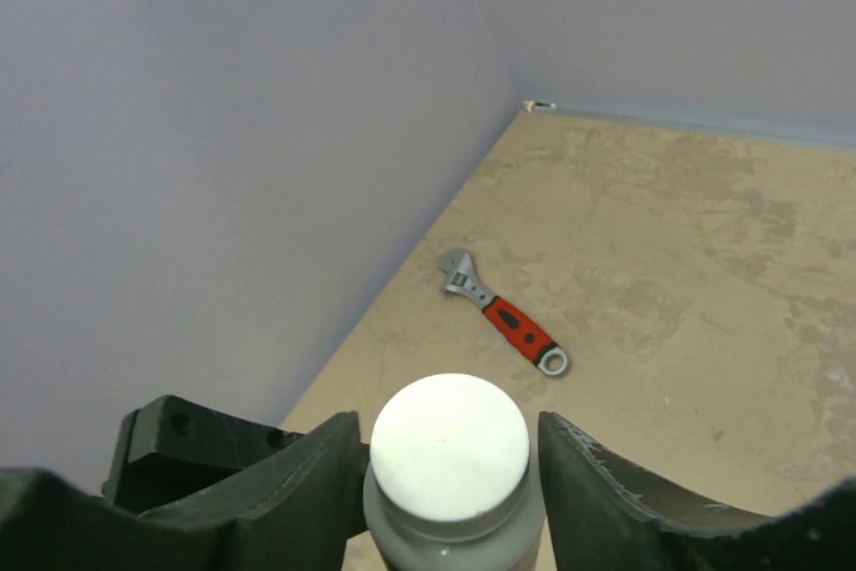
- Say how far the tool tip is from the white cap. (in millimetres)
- ~21 millimeters
